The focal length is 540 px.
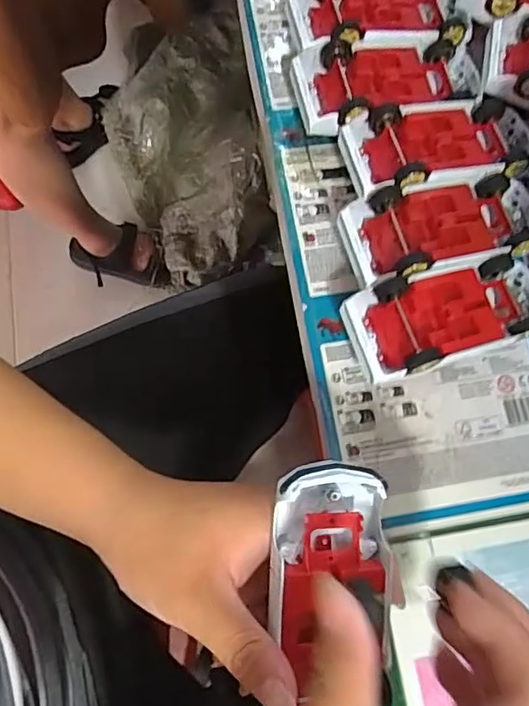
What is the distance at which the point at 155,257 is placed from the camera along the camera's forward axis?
42.32 inches

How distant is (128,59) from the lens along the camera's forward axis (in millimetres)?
1128

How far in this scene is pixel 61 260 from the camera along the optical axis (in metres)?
1.117

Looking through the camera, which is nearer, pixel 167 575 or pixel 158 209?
pixel 167 575

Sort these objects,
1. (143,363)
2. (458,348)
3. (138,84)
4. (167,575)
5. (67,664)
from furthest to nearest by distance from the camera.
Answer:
(138,84), (143,363), (67,664), (458,348), (167,575)

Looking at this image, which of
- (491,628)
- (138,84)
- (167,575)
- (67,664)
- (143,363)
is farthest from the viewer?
(138,84)

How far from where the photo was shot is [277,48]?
0.408 metres

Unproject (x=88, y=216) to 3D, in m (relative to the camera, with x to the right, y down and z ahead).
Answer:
(-0.298, -0.229, 0.934)

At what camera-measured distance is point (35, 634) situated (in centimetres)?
31.9

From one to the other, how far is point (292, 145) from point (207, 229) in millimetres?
659

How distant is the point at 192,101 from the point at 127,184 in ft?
0.666

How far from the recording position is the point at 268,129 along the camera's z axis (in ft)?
1.265

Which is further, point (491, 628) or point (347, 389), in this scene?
point (347, 389)

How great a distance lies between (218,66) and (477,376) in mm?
962

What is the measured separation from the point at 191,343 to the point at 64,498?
0.292 meters

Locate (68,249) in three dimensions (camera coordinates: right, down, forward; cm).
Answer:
(-39.5, -20.7, 110.9)

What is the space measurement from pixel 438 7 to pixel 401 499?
0.355 meters

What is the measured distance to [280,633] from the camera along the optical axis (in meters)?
0.228

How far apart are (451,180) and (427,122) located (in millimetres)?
43

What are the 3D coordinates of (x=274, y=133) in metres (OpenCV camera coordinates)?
(0.007, -0.151, 0.384)

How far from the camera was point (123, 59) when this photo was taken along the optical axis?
1.118m

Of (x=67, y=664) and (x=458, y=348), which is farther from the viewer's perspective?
(x=67, y=664)

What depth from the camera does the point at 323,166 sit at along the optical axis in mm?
378
